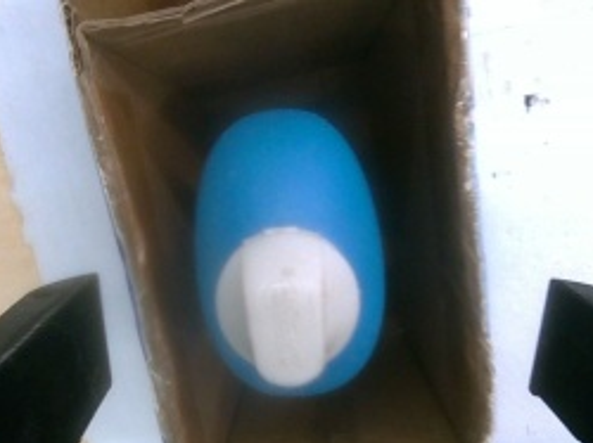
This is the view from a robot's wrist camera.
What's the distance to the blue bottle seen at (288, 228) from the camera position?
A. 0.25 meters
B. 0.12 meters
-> B
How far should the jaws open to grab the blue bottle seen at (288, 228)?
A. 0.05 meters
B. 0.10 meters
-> A
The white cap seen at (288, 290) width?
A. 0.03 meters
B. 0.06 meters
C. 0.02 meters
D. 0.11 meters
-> A
